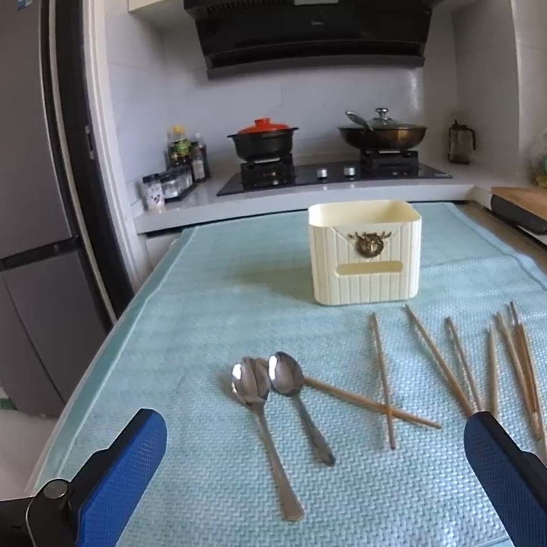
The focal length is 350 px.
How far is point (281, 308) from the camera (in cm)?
54.6
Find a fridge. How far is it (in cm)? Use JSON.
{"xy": [42, 273], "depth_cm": 93.6}
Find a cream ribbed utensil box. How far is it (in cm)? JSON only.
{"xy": [366, 248], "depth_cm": 48.4}
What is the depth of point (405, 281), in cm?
51.7
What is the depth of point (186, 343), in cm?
48.6
